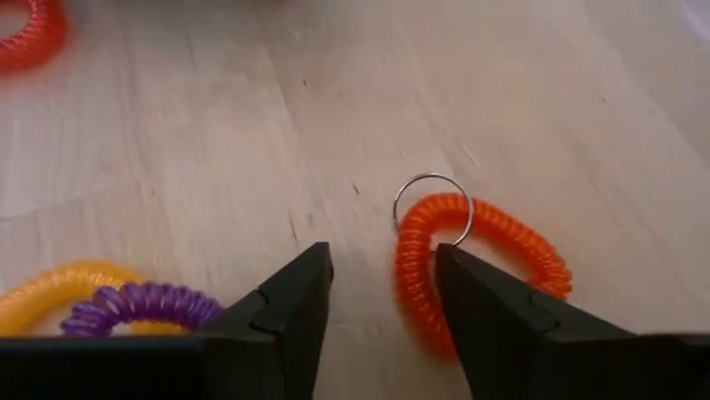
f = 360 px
Along the camera's viewing axis, how much farther is the surface at column 680, row 25 than the surface at column 463, row 312? I need it in centimetres.
6cm.
Quick one: depth of the surface at column 397, row 179? I need it in centimetres.
11cm.
Depth of the surface at column 261, row 299 from the viewer? I need it in centimetres.
7cm.
the depth at the surface at column 433, row 313? I need it in centimetres.
9cm.
Give me the direct distance from the surface at column 261, row 299 to the surface at column 680, row 25. I need it in centimetres.
19cm.
Find the distance between the surface at column 447, row 326 and the camera. I need it in centimetres.
10cm.
